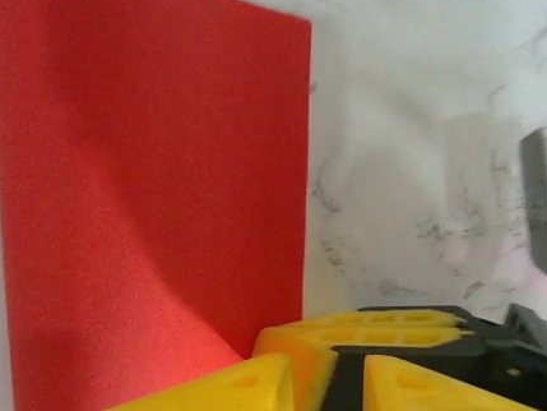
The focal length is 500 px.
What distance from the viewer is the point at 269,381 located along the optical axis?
77 millimetres

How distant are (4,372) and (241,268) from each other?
0.065 metres

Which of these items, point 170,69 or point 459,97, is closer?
point 170,69

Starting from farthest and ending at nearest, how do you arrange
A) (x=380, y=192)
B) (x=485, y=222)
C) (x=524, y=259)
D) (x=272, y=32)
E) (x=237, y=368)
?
1. (x=524, y=259)
2. (x=485, y=222)
3. (x=380, y=192)
4. (x=272, y=32)
5. (x=237, y=368)

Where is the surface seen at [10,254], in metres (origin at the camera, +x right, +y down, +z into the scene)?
(-0.059, 0.011, 0.118)

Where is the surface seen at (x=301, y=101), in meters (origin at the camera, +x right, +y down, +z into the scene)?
(0.009, -0.033, 0.159)

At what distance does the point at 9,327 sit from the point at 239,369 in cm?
6.8

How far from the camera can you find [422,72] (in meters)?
0.188

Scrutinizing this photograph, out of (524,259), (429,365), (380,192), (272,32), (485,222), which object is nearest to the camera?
(429,365)

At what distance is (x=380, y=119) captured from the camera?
0.178 metres

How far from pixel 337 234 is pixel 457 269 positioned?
0.245 ft

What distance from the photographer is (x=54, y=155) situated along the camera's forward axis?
0.119 m

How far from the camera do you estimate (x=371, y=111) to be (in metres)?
0.176

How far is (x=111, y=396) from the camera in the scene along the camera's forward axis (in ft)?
0.434

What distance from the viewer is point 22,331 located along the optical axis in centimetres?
12.1

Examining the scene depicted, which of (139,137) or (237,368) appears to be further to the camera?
(139,137)

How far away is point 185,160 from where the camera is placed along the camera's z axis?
13.7 cm

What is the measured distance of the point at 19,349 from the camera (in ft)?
0.399

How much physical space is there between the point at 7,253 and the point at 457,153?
0.544 ft

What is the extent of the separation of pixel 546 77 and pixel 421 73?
0.094 m

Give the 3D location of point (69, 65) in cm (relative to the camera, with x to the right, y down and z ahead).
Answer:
(-4.6, -3.2, 11.9)

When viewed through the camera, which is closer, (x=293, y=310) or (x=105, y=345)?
(x=105, y=345)

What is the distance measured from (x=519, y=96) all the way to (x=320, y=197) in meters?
0.125
